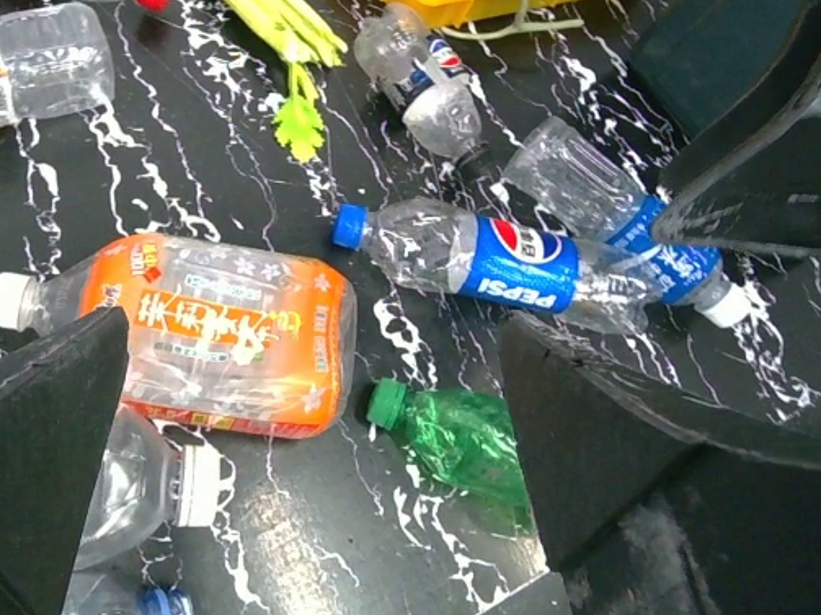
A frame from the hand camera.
The orange bottle at (240, 331) is fixed in place; which horizontal direction should the blue-labelled bottle at (433, 247) be shifted to reach it?
Answer:
left
Moving 9.8 in along the pointing direction, do the gripper's fingertips undershoot the orange bottle at (240, 331)?
Answer:
no
Tell me: right or left, which direction moves the gripper toward the green bottle at (457, 431)?
Answer:
right
Image-space vertical direction of the green bottle at (457, 431) relative to the blue-labelled bottle at (433, 247): up or down?
Answer:
down
In the picture, does the path from the orange bottle at (240, 331) to the green bottle at (457, 431) go down or up?
Answer:
down
